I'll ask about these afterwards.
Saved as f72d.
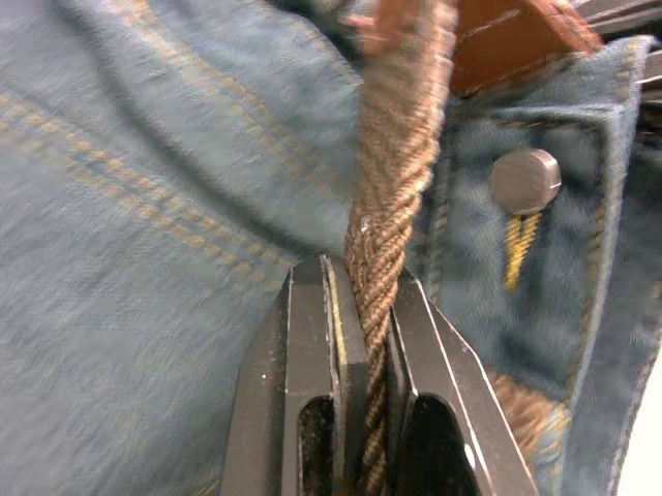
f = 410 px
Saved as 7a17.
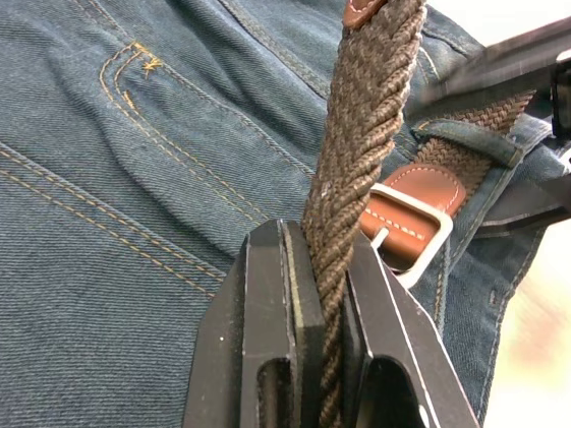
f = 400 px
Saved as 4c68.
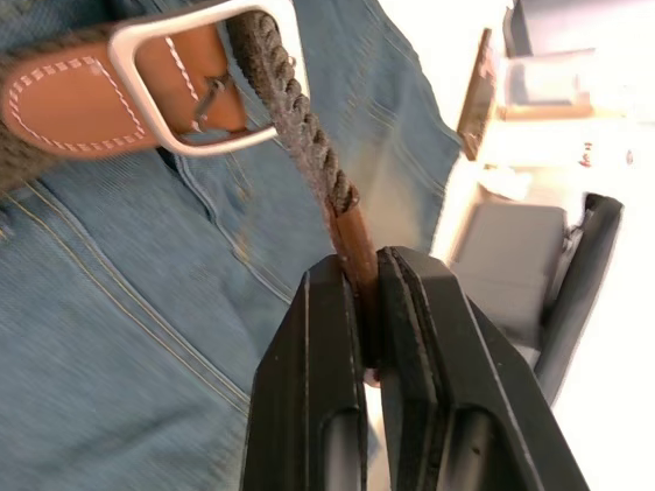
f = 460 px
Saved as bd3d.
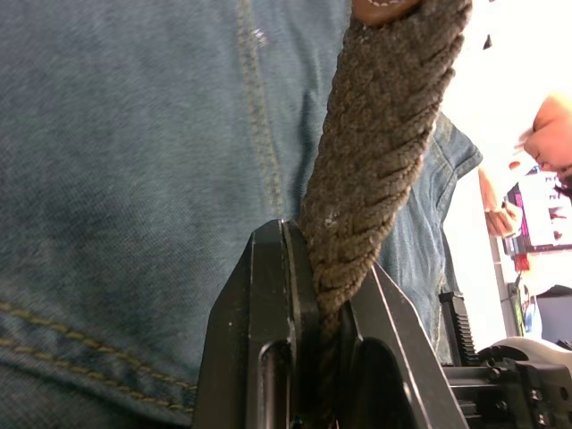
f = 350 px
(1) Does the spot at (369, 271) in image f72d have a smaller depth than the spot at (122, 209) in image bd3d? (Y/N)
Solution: Y
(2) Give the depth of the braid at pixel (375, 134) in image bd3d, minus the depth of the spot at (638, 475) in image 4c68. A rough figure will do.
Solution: -44 centimetres
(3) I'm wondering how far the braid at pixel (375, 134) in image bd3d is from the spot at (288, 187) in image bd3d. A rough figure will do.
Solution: about 9 centimetres
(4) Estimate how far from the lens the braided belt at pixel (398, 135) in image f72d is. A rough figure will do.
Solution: about 7 centimetres
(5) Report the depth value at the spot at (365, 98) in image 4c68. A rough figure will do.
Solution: about 34 centimetres
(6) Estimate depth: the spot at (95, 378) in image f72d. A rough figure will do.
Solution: about 8 centimetres
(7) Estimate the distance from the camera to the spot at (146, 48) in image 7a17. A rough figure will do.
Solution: about 17 centimetres
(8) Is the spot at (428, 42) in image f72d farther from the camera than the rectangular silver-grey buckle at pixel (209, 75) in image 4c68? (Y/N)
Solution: N
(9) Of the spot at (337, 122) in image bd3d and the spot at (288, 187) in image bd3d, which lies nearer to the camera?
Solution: the spot at (337, 122) in image bd3d
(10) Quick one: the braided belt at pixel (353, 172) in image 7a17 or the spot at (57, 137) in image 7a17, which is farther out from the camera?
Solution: the spot at (57, 137) in image 7a17
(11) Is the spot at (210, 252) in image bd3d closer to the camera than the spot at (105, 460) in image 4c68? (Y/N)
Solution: Y
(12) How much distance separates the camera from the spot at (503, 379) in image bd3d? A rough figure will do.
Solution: about 17 centimetres
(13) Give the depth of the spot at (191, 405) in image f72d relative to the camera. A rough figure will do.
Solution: about 8 centimetres
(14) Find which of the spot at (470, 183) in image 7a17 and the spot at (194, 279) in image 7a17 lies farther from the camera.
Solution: the spot at (470, 183) in image 7a17
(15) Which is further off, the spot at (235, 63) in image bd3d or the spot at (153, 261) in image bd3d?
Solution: the spot at (235, 63) in image bd3d
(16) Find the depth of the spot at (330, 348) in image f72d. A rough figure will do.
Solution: about 6 centimetres
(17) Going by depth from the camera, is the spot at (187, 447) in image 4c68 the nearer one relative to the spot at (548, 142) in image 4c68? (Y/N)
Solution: Y
